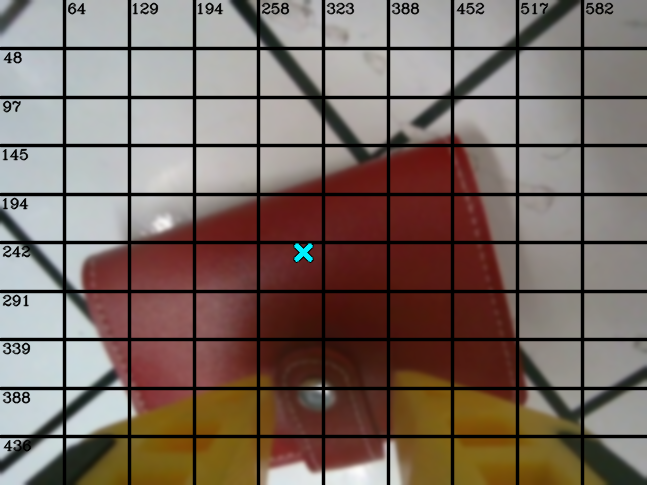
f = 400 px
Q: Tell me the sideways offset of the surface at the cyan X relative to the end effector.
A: 0.3 in to the left
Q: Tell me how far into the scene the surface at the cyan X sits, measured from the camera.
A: 4.0 in
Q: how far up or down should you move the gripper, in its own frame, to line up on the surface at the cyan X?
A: 1.0 in up
